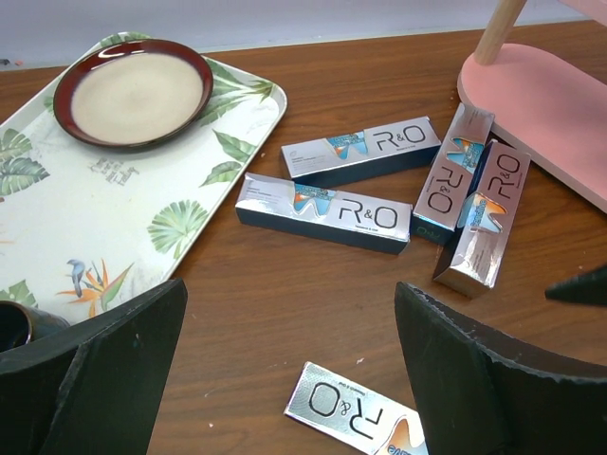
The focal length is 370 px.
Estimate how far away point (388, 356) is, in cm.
36.6
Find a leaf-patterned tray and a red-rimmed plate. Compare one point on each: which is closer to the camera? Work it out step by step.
Leaf-patterned tray: pixel (100, 223), depth ≈ 41.5 cm
Red-rimmed plate: pixel (134, 92), depth ≈ 49.5 cm
Comparison: 41.5 < 49.5
Closer: leaf-patterned tray
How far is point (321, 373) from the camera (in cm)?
32.0
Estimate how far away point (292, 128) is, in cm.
49.4
